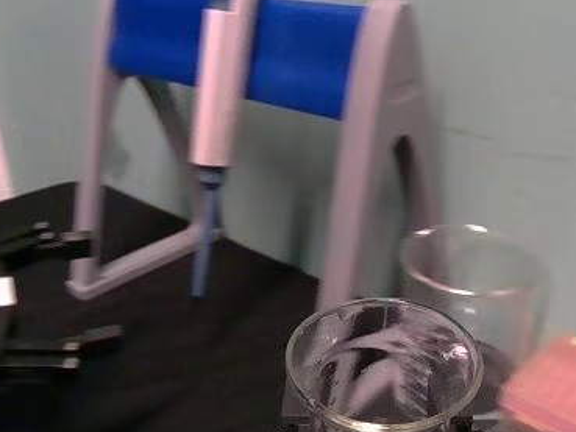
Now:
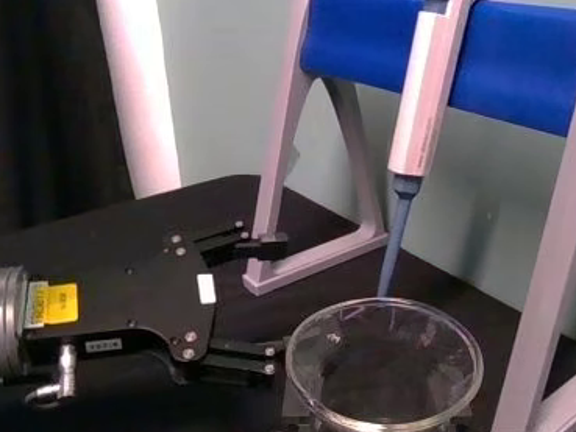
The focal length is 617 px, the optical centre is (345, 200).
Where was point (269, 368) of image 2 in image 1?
[71, 362]
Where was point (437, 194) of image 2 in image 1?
[257, 185]
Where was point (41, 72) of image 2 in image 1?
out of view
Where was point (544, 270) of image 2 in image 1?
[334, 243]
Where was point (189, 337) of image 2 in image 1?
out of view
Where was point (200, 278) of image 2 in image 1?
out of view
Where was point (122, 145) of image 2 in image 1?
out of view
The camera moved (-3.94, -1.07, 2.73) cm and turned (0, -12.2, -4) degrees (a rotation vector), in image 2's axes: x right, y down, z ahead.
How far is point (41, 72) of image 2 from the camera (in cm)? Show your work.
Match in image 1: out of view, so can't triangulate
Depth by eye ≈ 92.7 cm
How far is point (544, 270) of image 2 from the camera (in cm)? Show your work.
Match in image 1: (334, 243)
Lens distortion: small
With the camera's turn undone = (334, 243) rotated by (0, 12.2, 4) degrees = (464, 248)
Disparity in x = 464 - 544 = -80 px
Pixels from centre = 464 - 345 = 119 px
Depth = (focal length · move right - pixels from centre · move ahead) / disparity = (617 · (-3.94) - 119 · 2.73) / (-80) = (-2430.98 - 324.87) / (-80) = -2755.85 / (-80) = 34.4 cm
